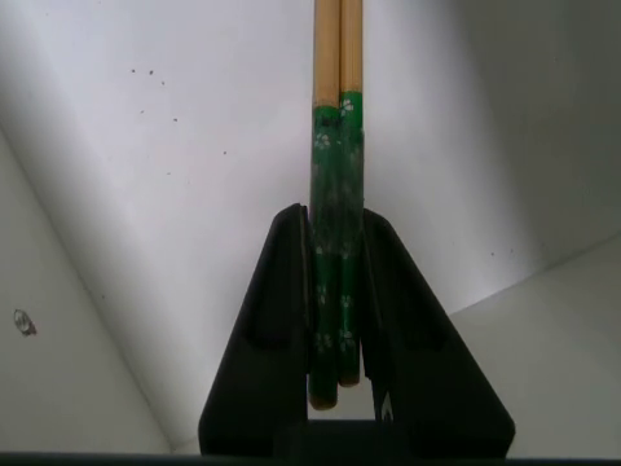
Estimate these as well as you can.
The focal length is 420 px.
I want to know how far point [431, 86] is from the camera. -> 0.226m
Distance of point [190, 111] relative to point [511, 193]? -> 0.181m
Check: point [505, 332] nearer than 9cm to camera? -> no
